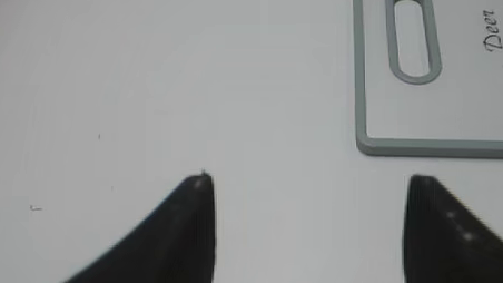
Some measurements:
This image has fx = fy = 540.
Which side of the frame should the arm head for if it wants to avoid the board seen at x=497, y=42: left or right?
left

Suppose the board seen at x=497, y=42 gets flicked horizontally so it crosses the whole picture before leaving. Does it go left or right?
left

